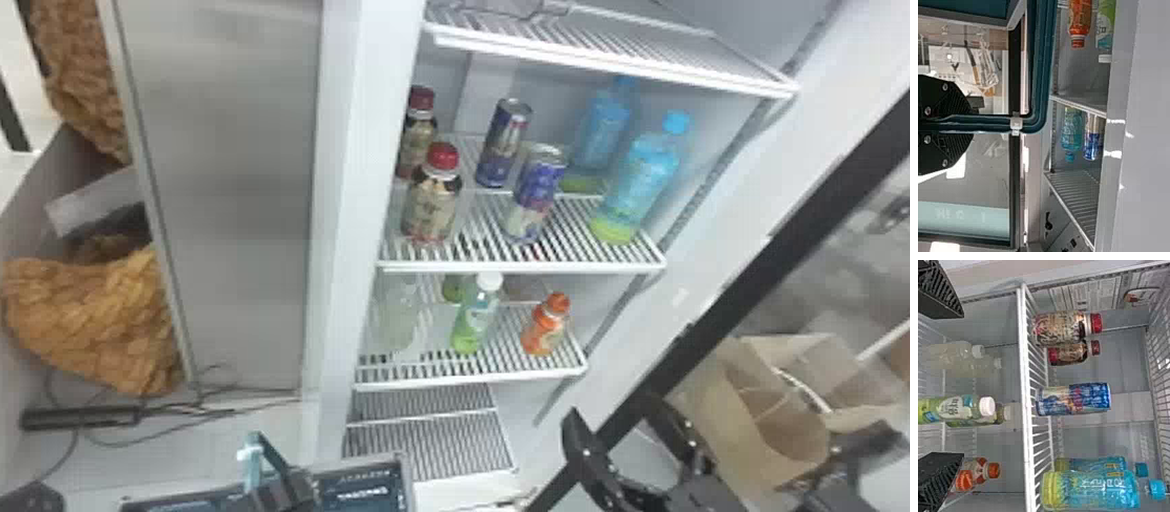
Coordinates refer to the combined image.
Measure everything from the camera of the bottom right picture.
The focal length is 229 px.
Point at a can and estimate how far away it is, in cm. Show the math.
Pixel: (1073, 398)
Endpoints: (1035, 402), (1110, 395)
Apparent span = sqrt((1110 - 1035)^2 + (402 - 395)^2) = 75 px
Physical span: about 13.2 cm
Depth = focal length * physical span / apparent span = 229 * 13.2 / 75 = 40.3 cm
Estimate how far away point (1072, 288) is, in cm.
45.6
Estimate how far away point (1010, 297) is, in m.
0.466
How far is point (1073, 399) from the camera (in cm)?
39.7
